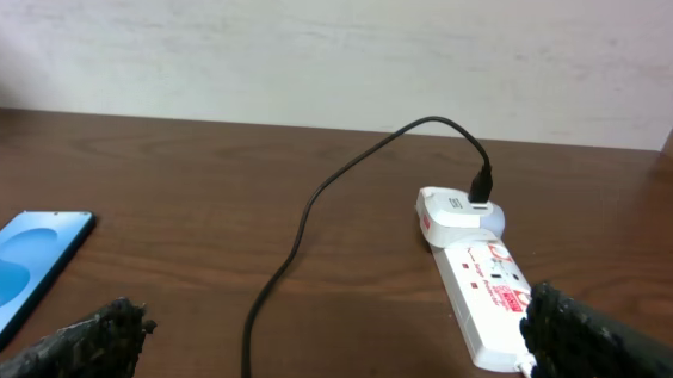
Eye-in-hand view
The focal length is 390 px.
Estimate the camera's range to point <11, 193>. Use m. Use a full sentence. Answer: Measured from the camera, point <11, 193> is 0.403 m away.
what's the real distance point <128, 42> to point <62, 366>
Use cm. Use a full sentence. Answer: The actual distance between point <128, 42> and point <62, 366> is close to 58.8 cm.
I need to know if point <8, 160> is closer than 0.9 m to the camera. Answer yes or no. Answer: Yes
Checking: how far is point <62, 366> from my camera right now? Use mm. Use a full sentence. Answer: From the viewpoint of this photo, point <62, 366> is 69 mm away.
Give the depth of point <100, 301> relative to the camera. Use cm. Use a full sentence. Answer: Seen from the camera, point <100, 301> lies at a depth of 29.4 cm.
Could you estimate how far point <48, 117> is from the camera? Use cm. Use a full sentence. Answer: The range from the camera to point <48, 117> is 57.4 cm.
